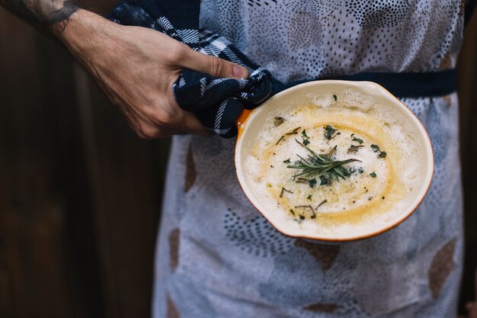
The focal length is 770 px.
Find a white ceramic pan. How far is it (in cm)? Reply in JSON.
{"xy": [303, 98], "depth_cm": 73.4}
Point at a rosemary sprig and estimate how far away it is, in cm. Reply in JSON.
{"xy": [320, 165], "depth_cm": 70.6}
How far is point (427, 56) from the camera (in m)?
0.799
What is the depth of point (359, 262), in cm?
84.6
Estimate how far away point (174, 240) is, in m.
0.953
